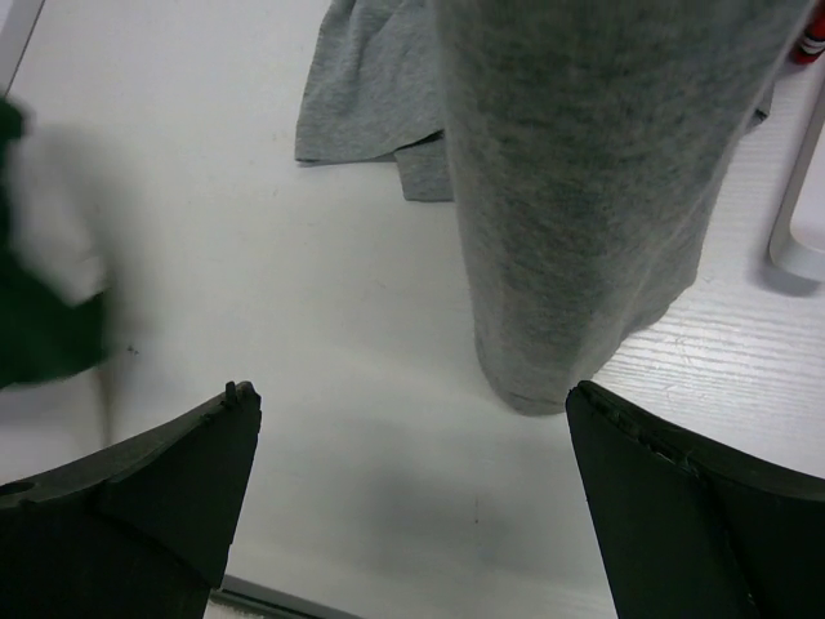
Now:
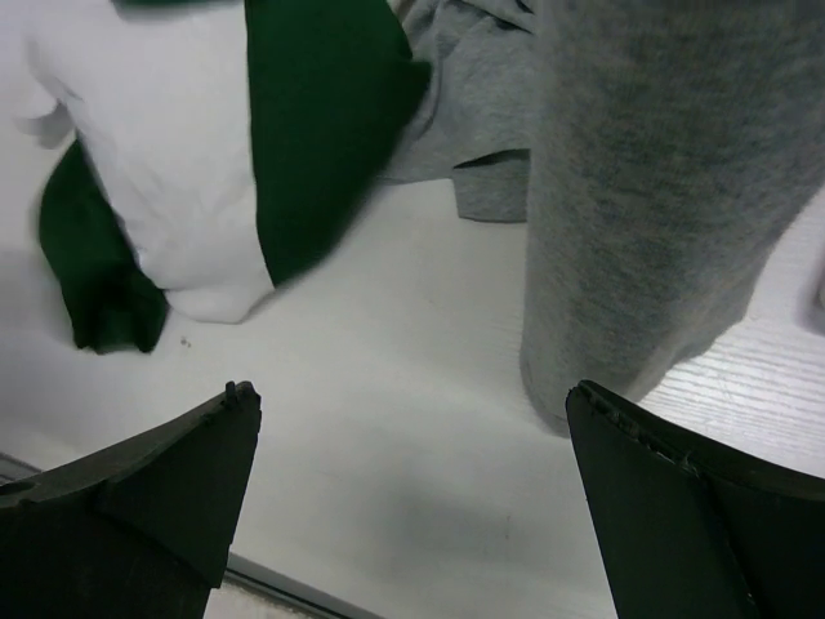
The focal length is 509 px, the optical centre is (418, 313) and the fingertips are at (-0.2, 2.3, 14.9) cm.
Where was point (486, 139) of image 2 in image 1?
[427, 119]
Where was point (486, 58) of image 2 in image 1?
[421, 33]
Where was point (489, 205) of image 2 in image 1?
[435, 184]
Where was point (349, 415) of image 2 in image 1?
[311, 411]
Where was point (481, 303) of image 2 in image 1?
[435, 285]
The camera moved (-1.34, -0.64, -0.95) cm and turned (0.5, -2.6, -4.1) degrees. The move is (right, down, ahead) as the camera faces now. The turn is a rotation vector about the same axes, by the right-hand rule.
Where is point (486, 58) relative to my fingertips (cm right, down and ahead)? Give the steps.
Same point in image 1: (421, 33)
Lens distortion: small
Without the rotation = (421, 33) rotated by (-0.5, 2.6, 4.1) degrees = (464, 40)
Parallax in x = 464 - 486 = -22 px
Pixels from centre = 464 - 418 = 46 px
Depth = (focal length · move right - pixels from centre · move ahead) / parallax = (509 · (-1.34) - 46 · (-0.95)) / (-22) = (-682.06 - (-43.7)) / (-22) = -638.36 / (-22) = 29.0 cm
Right of the camera = (x - centre x) · depth / focal length = (486 - 418) · 29.0 / 509 = 3.9 cm
Down from the camera = (y - centre y) · depth / focal length = (58 - 313) · 29.0 / 509 = -14.5 cm
Offset = (right, down, depth) - fingertips = (3.9, -14.5, 29.0) - (-0.2, 2.3, 14.9) = (4.1, -16.8, 14.1) cm
If I closed now, would that point be between the fingertips? no
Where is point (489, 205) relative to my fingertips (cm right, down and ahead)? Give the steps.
Same point in image 1: (435, 184)
Lens distortion: small
Without the rotation = (435, 184) rotated by (-0.5, 2.6, 4.1) degrees = (467, 191)
Parallax in x = 467 - 489 = -22 px
Pixels from centre = 467 - 418 = 49 px
Depth = (focal length · move right - pixels from centre · move ahead) / parallax = (509 · (-1.34) - 49 · (-0.95)) / (-22) = (-682.06 - (-46.55)) / (-22) = -635.51 / (-22) = 28.9 cm
Right of the camera = (x - centre x) · depth / focal length = (489 - 418) · 28.9 / 509 = 4.0 cm
Down from the camera = (y - centre y) · depth / focal length = (205 - 313) · 28.9 / 509 = -6.1 cm
Offset = (right, down, depth) - fingertips = (4.0, -6.1, 28.9) - (-0.2, 2.3, 14.9) = (4.2, -8.4, 14.0) cm
If I closed now, would that point be between the fingertips? no
